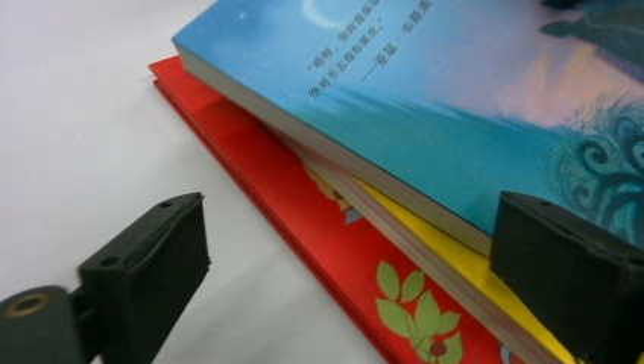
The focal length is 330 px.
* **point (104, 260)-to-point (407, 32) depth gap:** 7.7 cm
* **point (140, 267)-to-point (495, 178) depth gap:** 4.7 cm
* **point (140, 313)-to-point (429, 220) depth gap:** 5.2 cm
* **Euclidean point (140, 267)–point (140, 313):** 0.9 cm
